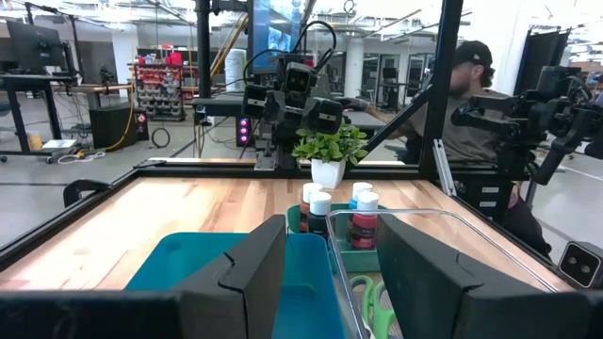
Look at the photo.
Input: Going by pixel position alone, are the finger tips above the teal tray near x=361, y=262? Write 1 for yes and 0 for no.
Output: 1.
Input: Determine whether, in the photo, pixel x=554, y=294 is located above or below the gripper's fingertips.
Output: Pixel x=554, y=294 appears below the gripper's fingertips in the photo.
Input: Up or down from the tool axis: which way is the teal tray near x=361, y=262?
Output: Shift down.
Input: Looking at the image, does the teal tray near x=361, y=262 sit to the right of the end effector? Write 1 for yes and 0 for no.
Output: 1
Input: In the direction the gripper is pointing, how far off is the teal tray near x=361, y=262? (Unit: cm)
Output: About 23.0 cm along the axis.
